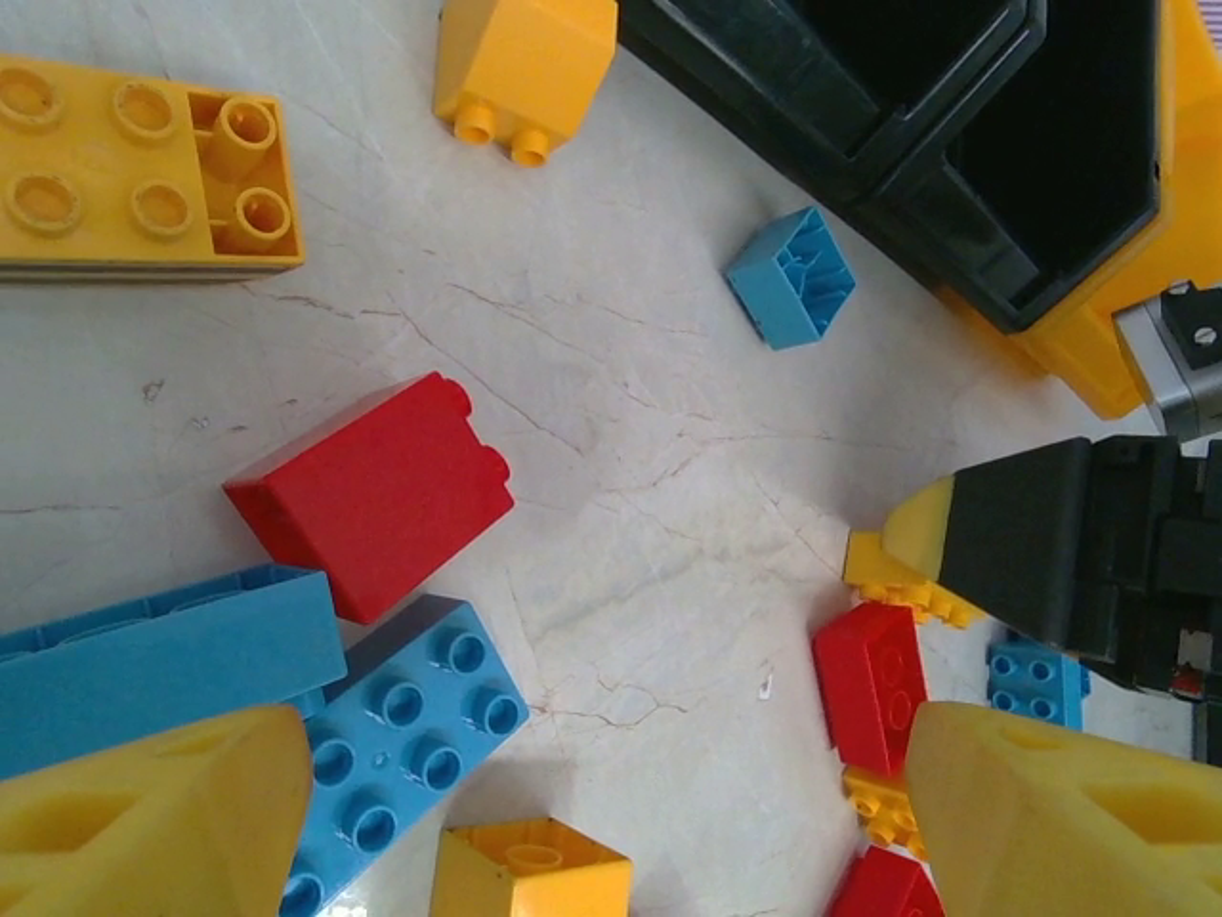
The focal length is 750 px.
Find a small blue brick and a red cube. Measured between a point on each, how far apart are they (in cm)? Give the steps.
Small blue brick: pixel (426, 705), depth ~ 14.9 cm
Red cube: pixel (379, 495), depth ~ 13.4 cm
Difference in the image plane ~ 4.3 cm
Depth difference = 14.9 - 13.4 = 1.5 cm
Total distance = sqrt(difference in the image plane**2 + depth difference**2) = sqrt(4.3**2 + 1.5**2) = 4.6 cm
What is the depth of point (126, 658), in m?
0.109
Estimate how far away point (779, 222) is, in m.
0.248
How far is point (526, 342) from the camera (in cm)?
19.5
